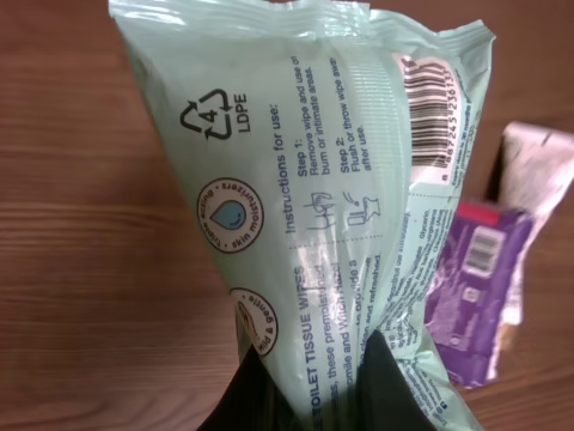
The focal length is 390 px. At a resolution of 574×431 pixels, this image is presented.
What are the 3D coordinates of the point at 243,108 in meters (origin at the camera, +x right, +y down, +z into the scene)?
(-0.008, -0.020, 0.072)

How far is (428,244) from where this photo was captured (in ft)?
0.29

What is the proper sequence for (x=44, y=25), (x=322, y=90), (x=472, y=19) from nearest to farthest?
(x=322, y=90) < (x=44, y=25) < (x=472, y=19)

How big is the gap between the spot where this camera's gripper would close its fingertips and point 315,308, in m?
0.03

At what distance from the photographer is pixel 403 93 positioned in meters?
0.08

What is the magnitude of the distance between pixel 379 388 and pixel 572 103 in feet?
1.49

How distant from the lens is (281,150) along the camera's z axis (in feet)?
0.23

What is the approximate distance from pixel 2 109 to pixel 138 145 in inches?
4.04

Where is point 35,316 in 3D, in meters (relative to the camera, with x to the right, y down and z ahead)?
(-0.202, 0.081, 0.321)

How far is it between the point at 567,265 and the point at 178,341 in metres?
0.40

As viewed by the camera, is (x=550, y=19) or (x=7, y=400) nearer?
(x=7, y=400)

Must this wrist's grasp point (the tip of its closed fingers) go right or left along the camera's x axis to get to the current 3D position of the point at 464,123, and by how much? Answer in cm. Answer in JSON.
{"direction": "right", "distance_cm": 3.8}

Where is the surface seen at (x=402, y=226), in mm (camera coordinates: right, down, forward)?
(25, 2, 82)

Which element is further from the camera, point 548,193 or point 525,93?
point 525,93

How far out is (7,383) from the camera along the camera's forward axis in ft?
1.05

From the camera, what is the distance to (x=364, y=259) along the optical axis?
0.07 meters

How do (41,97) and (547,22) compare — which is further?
(547,22)

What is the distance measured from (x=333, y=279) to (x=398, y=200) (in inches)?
0.86

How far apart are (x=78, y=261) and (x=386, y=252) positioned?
0.31m

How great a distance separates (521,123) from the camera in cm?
37.7

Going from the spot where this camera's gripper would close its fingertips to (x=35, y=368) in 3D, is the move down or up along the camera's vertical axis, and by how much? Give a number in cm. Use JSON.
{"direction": "down", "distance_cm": 8.9}

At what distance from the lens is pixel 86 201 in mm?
323

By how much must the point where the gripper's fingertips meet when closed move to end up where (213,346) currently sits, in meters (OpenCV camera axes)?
(-0.068, 0.080, 0.246)

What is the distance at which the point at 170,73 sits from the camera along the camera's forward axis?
0.07 m

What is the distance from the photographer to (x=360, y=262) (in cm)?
7.2

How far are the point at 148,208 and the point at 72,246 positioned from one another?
0.219ft

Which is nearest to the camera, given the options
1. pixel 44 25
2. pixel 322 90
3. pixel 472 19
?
pixel 322 90
